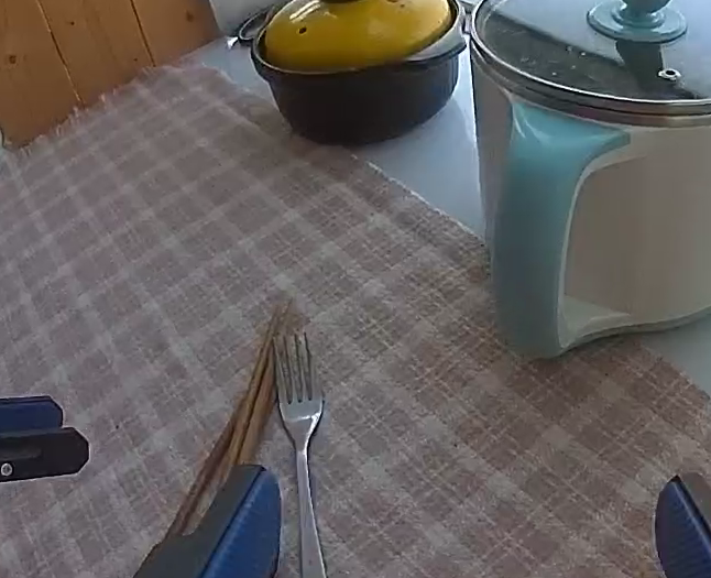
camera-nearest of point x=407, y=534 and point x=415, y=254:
point x=407, y=534
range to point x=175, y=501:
13 inches
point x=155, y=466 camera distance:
14 inches
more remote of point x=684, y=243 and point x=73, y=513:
point x=73, y=513
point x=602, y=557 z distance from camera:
11 inches
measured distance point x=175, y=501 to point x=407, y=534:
5 inches
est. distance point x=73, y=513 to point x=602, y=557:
11 inches
